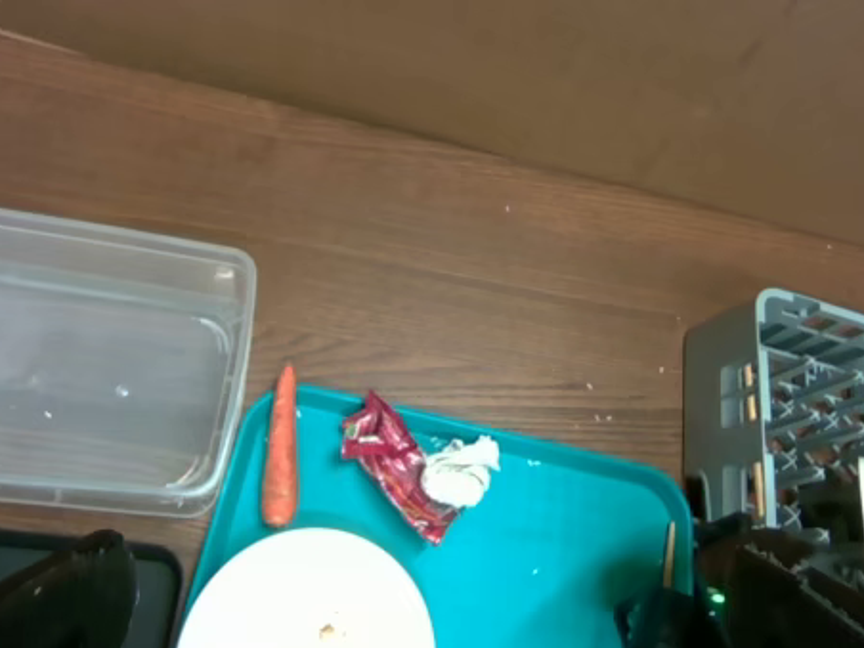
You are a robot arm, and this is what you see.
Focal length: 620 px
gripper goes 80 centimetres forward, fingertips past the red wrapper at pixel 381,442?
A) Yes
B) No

A

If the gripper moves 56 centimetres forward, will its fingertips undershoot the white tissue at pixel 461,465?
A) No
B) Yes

A

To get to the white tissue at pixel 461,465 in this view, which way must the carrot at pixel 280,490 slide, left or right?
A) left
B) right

B

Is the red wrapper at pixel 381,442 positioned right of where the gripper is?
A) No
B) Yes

A

